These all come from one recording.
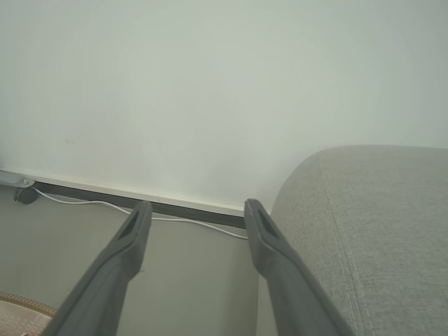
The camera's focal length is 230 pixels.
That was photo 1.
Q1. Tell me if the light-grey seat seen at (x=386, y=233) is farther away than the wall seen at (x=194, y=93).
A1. no

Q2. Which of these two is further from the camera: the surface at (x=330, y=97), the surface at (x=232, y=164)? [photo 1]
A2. the surface at (x=232, y=164)

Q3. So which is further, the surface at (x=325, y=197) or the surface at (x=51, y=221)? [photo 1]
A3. the surface at (x=51, y=221)

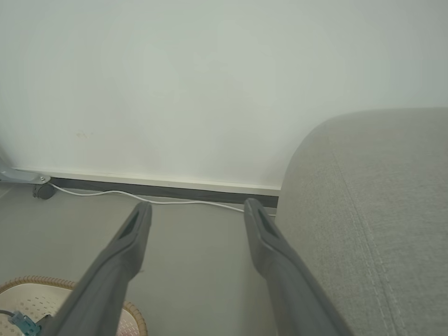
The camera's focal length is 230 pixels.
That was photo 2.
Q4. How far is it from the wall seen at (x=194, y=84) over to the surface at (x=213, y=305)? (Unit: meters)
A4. 0.471 m

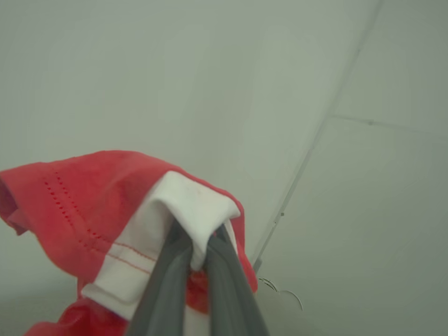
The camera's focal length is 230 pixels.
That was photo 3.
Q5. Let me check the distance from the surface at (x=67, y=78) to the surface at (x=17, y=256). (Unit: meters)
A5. 0.354 m

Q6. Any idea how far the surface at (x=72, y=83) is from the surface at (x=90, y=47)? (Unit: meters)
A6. 0.066 m

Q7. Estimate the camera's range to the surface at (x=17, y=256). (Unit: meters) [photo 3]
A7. 0.381 m

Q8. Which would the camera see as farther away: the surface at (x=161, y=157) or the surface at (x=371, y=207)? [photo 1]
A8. the surface at (x=161, y=157)

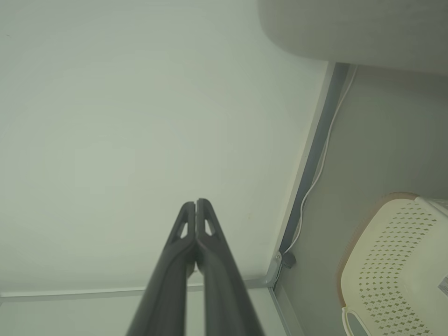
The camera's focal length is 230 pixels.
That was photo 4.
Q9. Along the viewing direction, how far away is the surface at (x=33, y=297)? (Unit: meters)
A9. 0.848 m

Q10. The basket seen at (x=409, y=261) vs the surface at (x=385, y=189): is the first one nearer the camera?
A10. yes

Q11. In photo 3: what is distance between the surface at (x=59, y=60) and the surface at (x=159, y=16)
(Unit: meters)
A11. 0.191 m

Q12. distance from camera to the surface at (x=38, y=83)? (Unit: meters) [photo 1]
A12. 0.528 m

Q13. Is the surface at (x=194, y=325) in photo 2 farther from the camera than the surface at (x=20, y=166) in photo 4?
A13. no

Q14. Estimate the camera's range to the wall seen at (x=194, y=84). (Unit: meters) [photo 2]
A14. 0.516 m

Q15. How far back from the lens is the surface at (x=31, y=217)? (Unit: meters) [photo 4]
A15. 0.703 m

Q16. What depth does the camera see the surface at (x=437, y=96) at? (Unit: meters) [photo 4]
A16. 0.491 m

